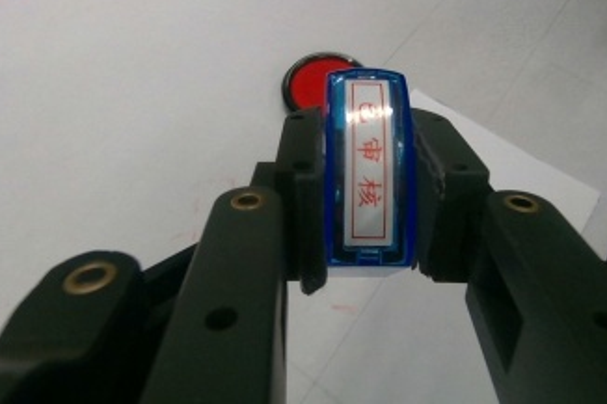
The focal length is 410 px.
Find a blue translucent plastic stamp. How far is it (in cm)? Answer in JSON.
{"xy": [369, 166], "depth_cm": 10.2}
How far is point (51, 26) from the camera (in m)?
0.326
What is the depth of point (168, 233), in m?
0.247
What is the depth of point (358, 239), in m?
0.102
